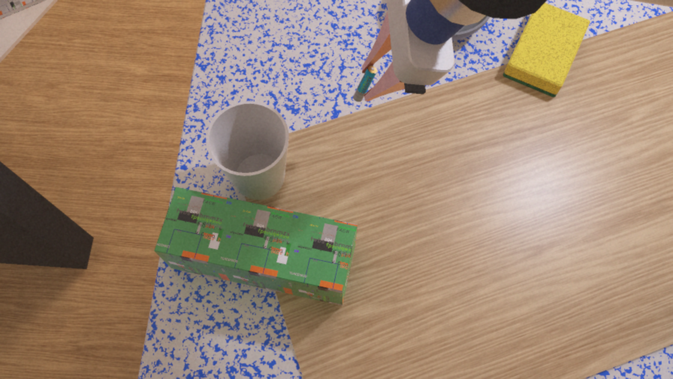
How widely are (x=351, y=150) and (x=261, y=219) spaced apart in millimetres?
161

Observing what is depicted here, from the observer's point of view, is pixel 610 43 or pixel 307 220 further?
pixel 610 43

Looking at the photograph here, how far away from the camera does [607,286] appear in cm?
69.0

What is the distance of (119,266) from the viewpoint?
1.668 metres

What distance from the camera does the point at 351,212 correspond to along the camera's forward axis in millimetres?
723

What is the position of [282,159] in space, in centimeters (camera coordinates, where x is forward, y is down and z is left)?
(64.6, -3.1, 5.5)

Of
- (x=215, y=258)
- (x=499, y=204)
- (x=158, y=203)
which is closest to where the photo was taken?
(x=215, y=258)

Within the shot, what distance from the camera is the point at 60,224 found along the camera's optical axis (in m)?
1.496

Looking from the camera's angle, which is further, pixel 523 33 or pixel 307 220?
pixel 523 33

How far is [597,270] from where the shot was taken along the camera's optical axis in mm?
697

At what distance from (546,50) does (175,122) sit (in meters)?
1.277

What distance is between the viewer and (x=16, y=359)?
5.193 ft

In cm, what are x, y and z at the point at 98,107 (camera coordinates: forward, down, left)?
(184.3, -23.9, 69.2)

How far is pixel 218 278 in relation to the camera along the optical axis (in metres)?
0.694

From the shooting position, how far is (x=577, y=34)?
775 mm

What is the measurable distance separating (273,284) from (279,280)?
0.027m

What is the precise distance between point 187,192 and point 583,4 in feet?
1.850
